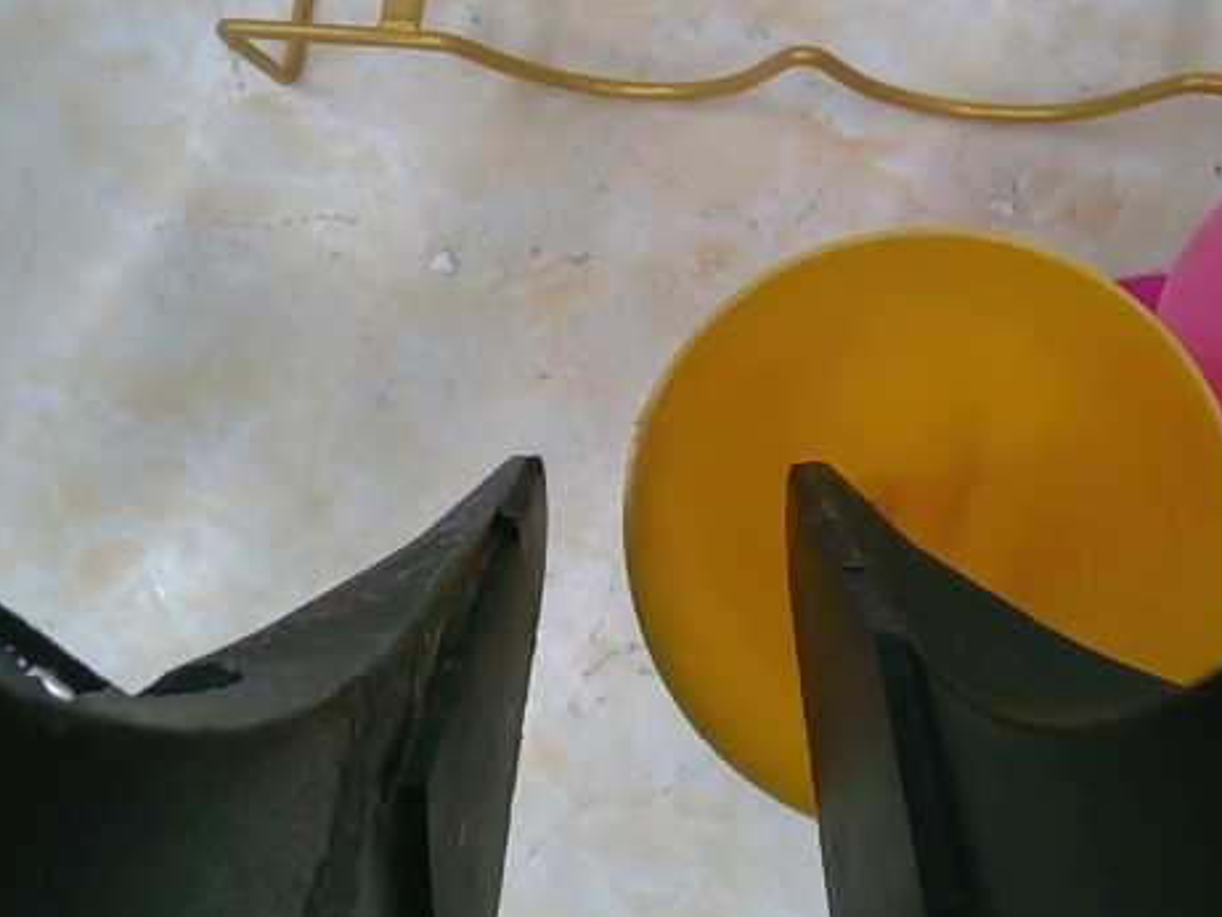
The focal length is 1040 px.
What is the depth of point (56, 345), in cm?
33.2
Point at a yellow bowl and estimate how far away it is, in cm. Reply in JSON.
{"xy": [987, 388], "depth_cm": 16.1}
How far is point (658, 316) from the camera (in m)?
0.314
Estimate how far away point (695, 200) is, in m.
0.317
